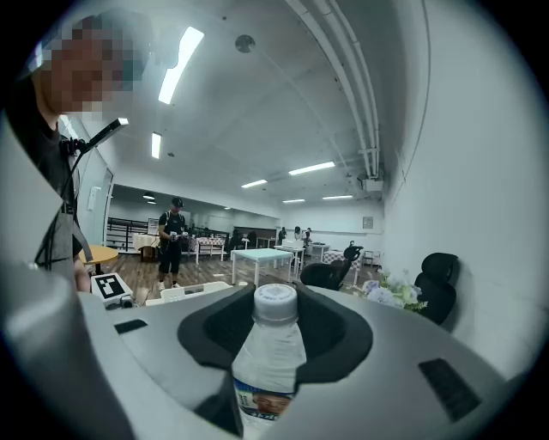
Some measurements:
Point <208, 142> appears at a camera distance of 3.23 m.
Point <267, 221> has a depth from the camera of 6.19 m.
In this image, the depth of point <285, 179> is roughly 5.23 m.
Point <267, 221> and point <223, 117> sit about 4.56 m from each other.
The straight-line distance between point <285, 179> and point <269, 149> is 1.78 m.
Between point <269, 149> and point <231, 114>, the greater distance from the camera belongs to point <269, 149>.
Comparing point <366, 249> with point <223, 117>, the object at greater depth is point <366, 249>.
